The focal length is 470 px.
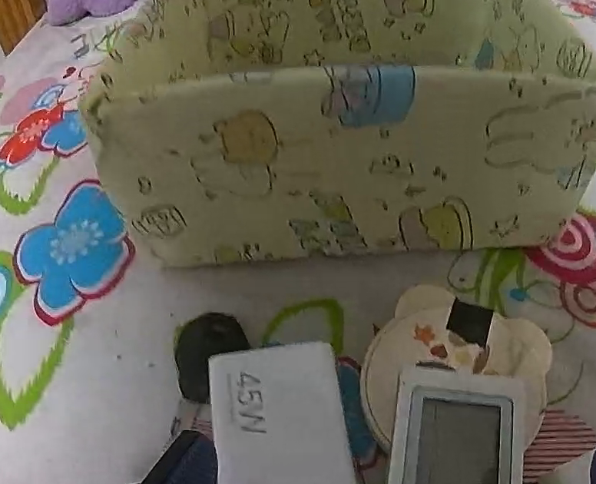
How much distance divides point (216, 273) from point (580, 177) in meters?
0.166

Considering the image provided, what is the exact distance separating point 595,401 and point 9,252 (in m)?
0.319

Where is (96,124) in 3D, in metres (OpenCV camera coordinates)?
(-0.068, -0.040, 0.144)

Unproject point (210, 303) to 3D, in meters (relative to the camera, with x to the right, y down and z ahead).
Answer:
(-0.040, 0.026, 0.210)

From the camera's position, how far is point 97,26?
1.440 feet

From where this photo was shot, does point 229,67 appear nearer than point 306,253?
No

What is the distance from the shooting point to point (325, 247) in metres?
0.205

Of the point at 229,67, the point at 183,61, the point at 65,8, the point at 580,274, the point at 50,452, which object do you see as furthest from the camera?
the point at 65,8

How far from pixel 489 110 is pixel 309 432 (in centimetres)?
12.1

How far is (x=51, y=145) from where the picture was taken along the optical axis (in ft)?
1.008

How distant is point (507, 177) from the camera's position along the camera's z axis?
16.6 cm

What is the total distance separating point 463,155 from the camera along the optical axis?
158mm

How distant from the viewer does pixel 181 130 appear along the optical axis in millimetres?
149

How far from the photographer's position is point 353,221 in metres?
0.190

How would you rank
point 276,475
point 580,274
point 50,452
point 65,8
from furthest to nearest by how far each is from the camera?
point 65,8 > point 580,274 > point 50,452 > point 276,475

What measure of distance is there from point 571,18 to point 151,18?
407 mm

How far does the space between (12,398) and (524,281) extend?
0.831 ft

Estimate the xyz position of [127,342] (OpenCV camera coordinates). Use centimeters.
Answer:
(-7.9, 4.3, 20.3)

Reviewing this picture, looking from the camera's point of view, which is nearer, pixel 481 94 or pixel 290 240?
pixel 481 94

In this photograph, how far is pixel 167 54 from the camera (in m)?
0.215

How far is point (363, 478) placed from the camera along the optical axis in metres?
0.156

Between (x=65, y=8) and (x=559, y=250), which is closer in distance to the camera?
(x=559, y=250)

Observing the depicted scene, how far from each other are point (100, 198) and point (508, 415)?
0.240 meters
